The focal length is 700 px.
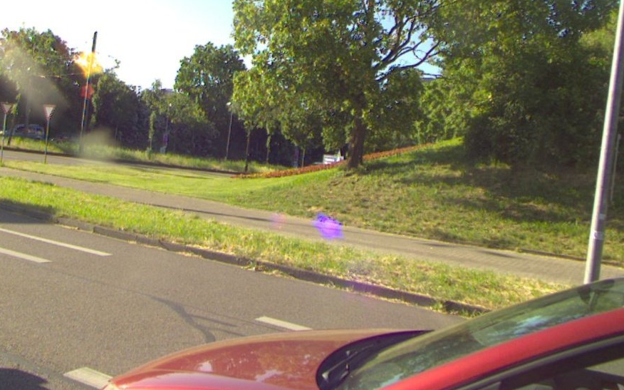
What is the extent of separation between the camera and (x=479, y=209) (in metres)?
19.5

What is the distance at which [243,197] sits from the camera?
2464 centimetres

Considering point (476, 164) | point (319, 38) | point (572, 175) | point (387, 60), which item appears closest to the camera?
point (319, 38)

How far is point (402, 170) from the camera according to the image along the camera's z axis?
79.2 feet

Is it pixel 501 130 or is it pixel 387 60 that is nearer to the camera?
pixel 501 130

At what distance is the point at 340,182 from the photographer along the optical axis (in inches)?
953

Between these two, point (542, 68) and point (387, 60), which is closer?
point (542, 68)

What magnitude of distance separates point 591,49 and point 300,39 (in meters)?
10.6

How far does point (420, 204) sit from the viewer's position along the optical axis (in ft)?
67.4

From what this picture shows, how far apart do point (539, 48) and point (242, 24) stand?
8.82 m

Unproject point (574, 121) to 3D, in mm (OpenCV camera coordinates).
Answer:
(7172, -2015, 21338)

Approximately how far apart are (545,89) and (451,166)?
3.44 m

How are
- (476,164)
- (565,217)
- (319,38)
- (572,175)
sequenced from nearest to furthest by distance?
(565,217), (319,38), (572,175), (476,164)

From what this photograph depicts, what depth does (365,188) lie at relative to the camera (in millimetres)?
22916

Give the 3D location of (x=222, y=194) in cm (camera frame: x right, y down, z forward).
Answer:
(-323, -2, 2526)

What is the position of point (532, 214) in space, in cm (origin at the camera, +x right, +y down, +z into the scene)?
(532, 45, 1883)

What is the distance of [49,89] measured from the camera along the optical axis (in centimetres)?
7190

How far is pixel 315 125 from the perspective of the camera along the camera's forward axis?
137ft

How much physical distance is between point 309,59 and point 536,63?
6716mm

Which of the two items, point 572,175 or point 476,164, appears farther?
point 476,164

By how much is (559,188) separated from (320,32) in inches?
297

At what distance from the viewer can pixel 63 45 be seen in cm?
7291

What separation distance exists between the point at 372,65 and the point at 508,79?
14.1 feet
